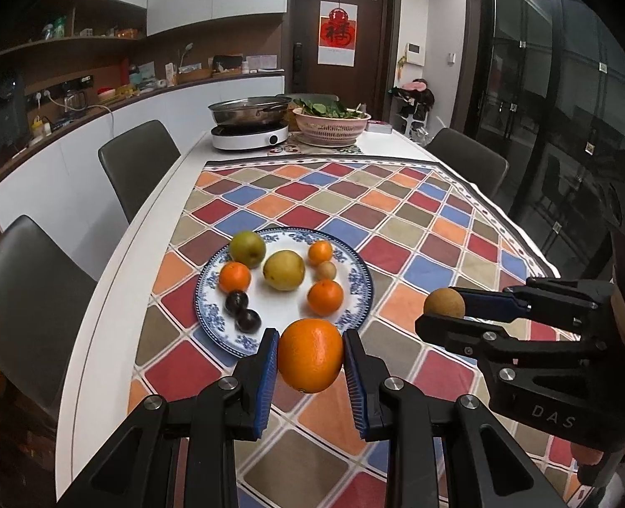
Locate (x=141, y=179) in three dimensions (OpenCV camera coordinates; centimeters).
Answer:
(-53.9, -24.5, 65.6)

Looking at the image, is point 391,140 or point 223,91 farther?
point 223,91

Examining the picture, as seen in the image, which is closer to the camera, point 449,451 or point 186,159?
point 449,451

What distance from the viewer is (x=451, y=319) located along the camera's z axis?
4.52 inches

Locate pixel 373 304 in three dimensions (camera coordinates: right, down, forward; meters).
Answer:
(0.073, 0.060, 0.296)

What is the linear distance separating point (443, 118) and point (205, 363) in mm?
2196

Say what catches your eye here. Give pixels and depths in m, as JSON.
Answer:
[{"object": "bench", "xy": [118, 304], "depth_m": 0.272}, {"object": "blue-rimmed plate", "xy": [357, 275], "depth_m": 0.317}, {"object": "checked cloth", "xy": [417, 221], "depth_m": 0.444}, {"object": "orange", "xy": [311, 355], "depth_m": 0.099}]

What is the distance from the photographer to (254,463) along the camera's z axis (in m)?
0.158

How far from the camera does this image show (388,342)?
0.257m

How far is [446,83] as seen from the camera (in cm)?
148.6

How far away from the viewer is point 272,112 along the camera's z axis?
0.634 metres

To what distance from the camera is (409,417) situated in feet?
0.190

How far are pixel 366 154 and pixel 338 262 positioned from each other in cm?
51.4

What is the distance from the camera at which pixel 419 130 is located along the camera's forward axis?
1780mm

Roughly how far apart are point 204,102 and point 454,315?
1955 millimetres

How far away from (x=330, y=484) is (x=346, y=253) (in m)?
0.277

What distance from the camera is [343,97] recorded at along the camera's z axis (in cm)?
203.7

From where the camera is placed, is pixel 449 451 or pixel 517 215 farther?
pixel 517 215
